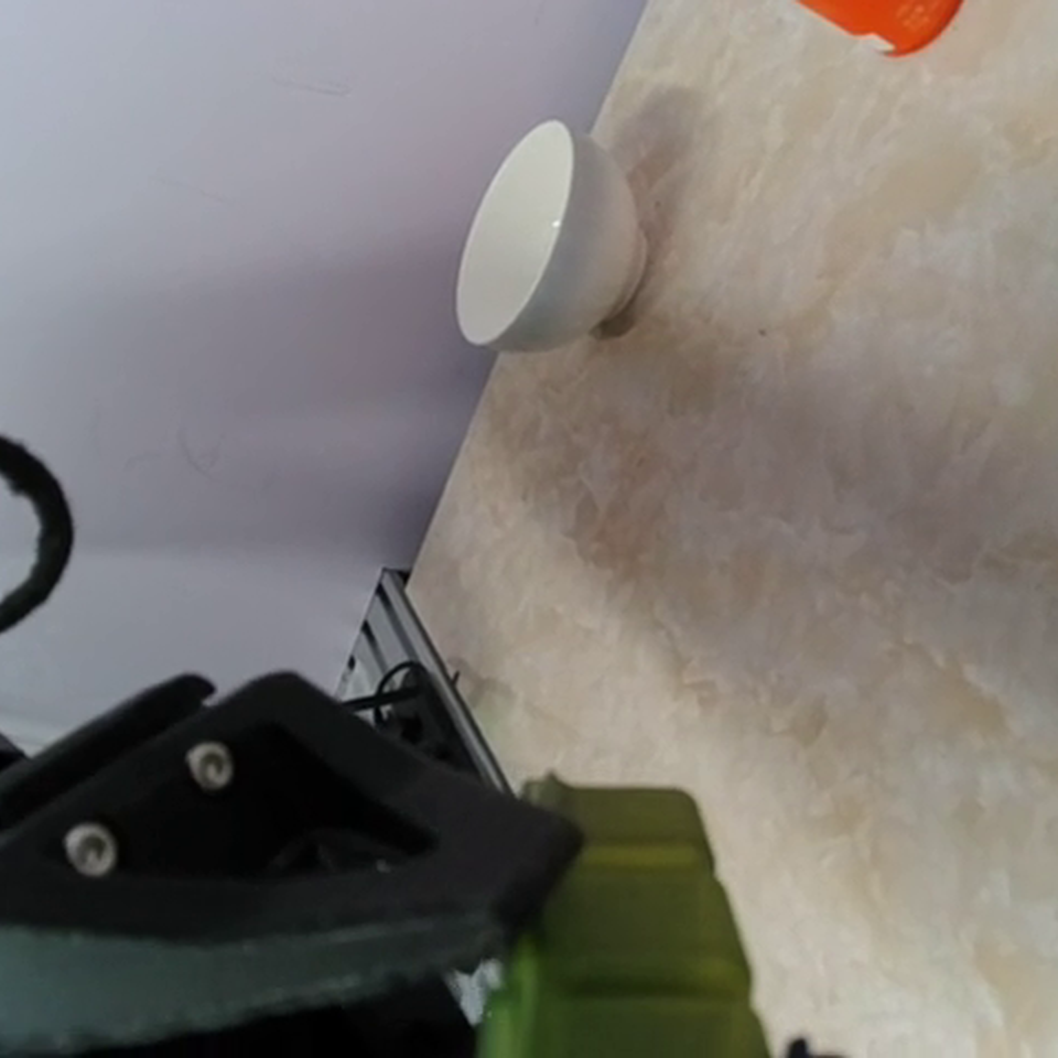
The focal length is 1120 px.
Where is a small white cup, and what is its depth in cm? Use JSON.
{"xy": [558, 252], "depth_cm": 50.9}
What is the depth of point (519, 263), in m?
0.59
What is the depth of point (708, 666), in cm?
44.3
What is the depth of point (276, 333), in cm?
68.4
